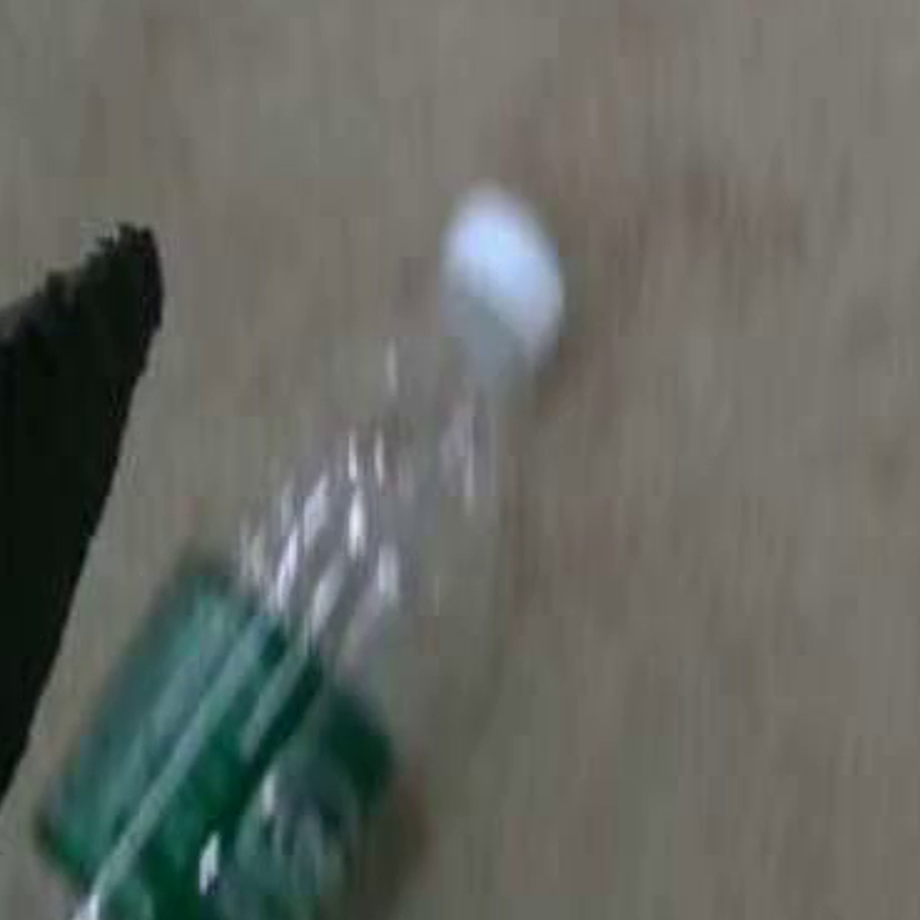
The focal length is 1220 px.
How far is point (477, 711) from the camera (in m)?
0.288
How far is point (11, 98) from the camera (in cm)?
37.9
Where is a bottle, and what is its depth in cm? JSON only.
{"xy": [280, 691], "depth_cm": 24.3}
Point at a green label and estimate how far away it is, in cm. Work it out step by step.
Pixel: (230, 771)
Opposite edges: (98, 710), (351, 861)
Span in pixels = sqrt((351 - 98)^2 + (861 - 710)^2) = 295 px
Actual span: about 5.7 cm
Distance from the camera = focal length * actual span / span in pixels = 1220 * 5.7 / 295 = 23.6 cm
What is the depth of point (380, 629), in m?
0.293
